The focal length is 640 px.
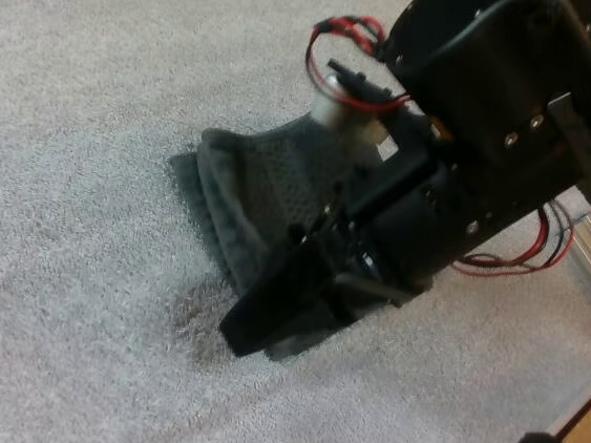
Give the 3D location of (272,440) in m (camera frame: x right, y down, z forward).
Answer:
(-0.014, 0.131, 0.382)

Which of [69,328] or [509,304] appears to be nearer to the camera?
[69,328]

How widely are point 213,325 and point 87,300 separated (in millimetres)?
76

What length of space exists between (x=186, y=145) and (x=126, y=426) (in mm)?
191

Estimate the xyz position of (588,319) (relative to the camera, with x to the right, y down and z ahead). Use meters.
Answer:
(0.269, 0.090, 0.578)

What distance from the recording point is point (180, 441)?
1.173 feet

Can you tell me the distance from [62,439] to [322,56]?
36.8 cm

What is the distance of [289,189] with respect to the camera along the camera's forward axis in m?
0.456

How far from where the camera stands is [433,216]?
0.261 meters

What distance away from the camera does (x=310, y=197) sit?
0.457 m

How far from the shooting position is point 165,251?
1.321ft

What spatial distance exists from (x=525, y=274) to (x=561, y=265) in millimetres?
53

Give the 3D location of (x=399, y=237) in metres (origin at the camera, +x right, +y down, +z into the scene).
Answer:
(0.044, 0.007, 0.271)

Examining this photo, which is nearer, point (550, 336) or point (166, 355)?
point (166, 355)

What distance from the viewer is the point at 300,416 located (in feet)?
1.301

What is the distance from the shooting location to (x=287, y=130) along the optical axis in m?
0.482

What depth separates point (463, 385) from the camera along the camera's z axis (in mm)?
471

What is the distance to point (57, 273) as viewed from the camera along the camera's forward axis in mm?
365

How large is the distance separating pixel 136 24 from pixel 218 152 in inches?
4.47

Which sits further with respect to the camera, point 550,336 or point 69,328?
point 550,336
